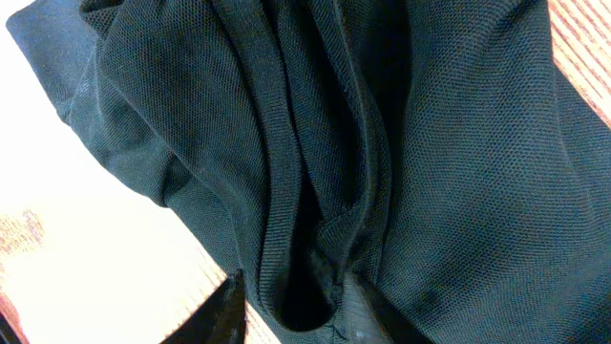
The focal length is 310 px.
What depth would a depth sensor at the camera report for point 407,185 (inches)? It's roughly 4.1 inches from the lens.
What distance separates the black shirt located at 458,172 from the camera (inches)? 3.7 inches, roughly.
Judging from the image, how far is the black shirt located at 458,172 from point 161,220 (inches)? Around 5.9 inches.
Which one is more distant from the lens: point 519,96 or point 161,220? Point 161,220 is further.
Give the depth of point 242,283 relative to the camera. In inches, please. I'd estimate 3.4 inches.
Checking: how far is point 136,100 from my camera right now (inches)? Its depth is about 4.2 inches.
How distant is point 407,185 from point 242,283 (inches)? It comes to 2.4 inches.
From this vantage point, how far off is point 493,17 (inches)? It's about 3.2 inches away.
